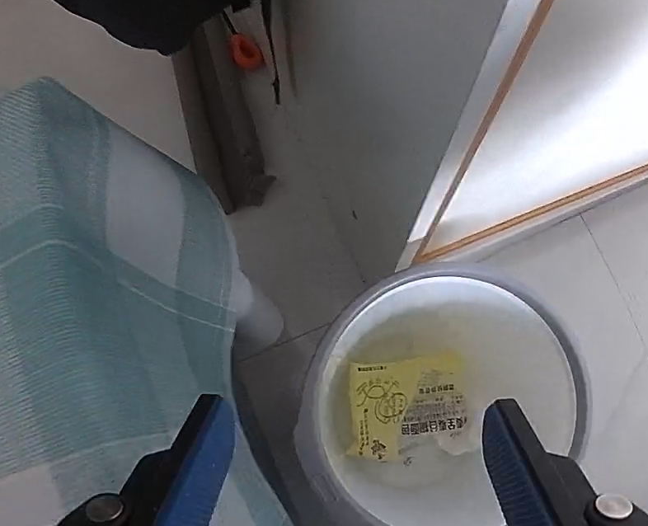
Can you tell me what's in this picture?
Two blue-padded gripper fingers are seen from above near a round bin with a printed wrapper inside, beside a surface draped in a green and white checked cloth on a pale tiled floor.
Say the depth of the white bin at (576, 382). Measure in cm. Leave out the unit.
32.5
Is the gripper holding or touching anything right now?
Nothing that I can see between its fingers
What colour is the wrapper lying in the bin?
The wrapper is mostly yellow.
